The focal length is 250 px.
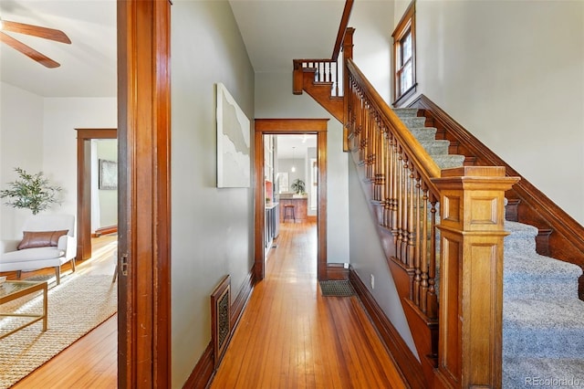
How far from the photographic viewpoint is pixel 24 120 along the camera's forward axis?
3949 mm

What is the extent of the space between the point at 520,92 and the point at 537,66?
0.21 meters

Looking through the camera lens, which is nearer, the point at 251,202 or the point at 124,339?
the point at 124,339

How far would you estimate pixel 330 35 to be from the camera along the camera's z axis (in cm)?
277

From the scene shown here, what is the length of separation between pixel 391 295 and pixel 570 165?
149 cm

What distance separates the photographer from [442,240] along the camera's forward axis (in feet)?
3.66

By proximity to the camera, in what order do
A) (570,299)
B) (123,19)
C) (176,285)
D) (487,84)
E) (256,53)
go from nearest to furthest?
(123,19), (176,285), (570,299), (487,84), (256,53)

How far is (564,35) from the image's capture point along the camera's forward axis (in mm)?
1728

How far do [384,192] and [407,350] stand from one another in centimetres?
107

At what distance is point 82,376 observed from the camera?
5.60 feet

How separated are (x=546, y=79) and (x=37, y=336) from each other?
447 centimetres

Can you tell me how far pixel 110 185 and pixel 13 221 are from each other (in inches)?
141

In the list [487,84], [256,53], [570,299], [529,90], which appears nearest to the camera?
[570,299]

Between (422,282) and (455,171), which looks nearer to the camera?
(455,171)

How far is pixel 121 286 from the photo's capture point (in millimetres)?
1032

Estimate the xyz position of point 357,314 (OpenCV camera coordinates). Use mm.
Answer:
(651, 1198, 2541)

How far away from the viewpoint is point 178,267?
1.24 m

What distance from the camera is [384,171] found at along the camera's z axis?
1946 millimetres

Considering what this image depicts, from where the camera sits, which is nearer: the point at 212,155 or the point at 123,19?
the point at 123,19

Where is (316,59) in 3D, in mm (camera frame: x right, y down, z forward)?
(316, -1758, 3324)

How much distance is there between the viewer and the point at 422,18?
372 cm

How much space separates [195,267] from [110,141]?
756 centimetres

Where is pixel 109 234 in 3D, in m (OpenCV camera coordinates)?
(-4.94, 1.07, 6.88)
